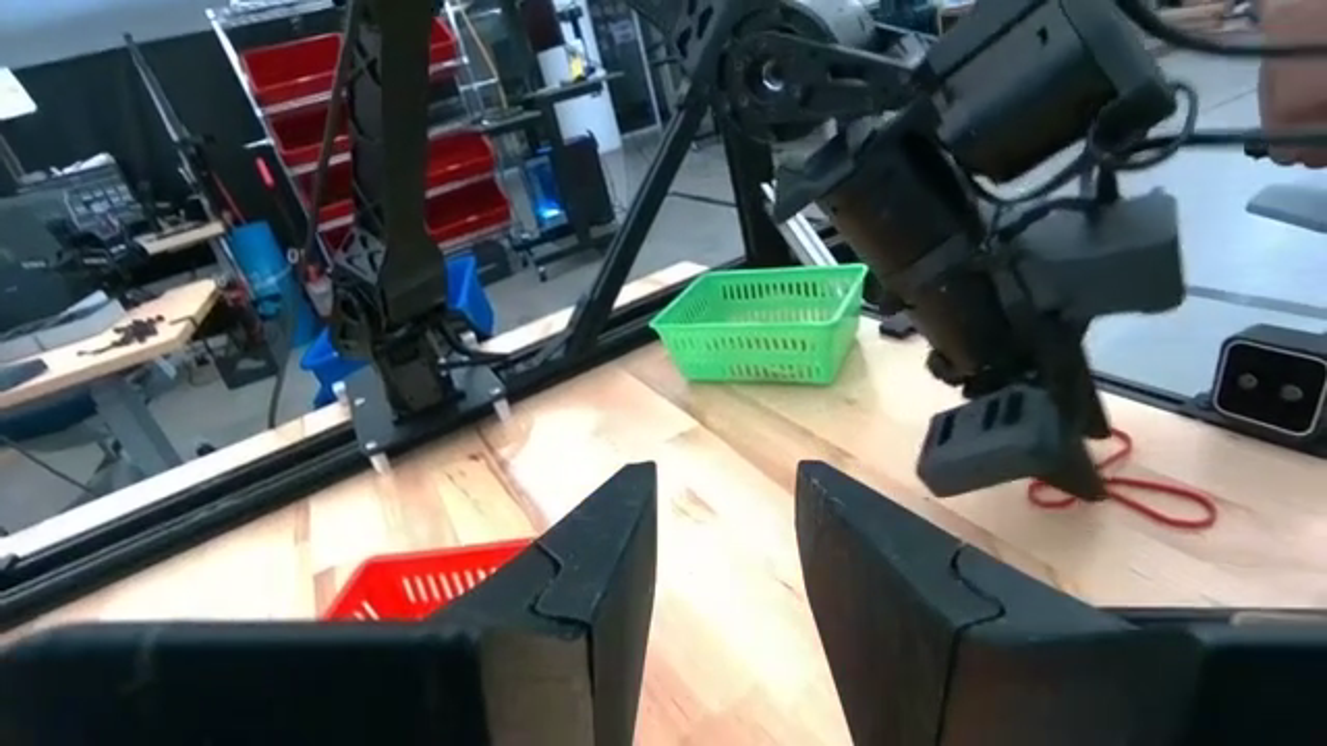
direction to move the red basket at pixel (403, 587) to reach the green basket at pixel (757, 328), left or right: right
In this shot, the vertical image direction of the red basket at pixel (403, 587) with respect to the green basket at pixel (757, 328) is down.
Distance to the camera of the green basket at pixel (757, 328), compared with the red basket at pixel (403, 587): farther.
